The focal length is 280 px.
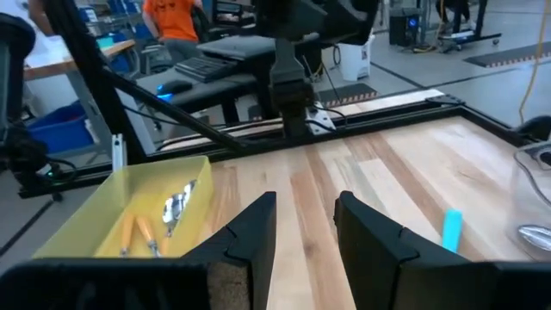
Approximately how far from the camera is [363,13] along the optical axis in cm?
31.0

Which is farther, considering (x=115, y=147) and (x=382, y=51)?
(x=382, y=51)

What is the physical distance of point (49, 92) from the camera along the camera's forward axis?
280.7 centimetres

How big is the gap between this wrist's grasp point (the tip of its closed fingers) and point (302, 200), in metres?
0.362

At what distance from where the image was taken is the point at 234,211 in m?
0.470

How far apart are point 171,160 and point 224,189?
11.5 centimetres

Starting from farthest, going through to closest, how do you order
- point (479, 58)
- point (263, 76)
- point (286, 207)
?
1. point (479, 58)
2. point (263, 76)
3. point (286, 207)

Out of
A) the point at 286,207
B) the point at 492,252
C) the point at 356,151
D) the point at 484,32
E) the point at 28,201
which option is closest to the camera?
the point at 492,252

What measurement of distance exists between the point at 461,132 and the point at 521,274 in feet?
2.063

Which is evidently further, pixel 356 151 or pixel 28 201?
pixel 28 201

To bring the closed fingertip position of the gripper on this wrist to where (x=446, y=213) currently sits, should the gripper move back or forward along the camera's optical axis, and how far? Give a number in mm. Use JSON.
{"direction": "forward", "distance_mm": 272}

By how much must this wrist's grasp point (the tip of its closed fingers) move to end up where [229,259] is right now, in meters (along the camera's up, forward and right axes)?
(-0.003, -0.050, -0.021)

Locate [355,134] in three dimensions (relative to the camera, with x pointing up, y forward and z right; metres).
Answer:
(0.051, 0.626, 0.171)

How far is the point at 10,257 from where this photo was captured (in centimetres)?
175.2

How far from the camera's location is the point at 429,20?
456.1 centimetres

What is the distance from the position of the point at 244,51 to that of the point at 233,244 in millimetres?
1031

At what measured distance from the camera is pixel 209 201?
50.0 cm

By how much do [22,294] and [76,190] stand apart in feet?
2.427

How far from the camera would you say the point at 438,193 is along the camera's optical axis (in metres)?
0.422

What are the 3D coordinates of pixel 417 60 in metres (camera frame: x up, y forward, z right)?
(1.362, 3.905, 1.946)

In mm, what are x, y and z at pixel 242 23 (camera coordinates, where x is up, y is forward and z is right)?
(142, 296, -39)

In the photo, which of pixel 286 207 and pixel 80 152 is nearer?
pixel 286 207

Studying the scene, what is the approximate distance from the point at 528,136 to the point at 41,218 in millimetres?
2784

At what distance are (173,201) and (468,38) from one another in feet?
15.843

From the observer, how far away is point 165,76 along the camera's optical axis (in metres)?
1.229

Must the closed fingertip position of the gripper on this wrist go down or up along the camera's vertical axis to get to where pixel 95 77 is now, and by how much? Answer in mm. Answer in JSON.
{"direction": "up", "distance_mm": 168}

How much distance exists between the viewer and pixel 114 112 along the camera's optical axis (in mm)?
553
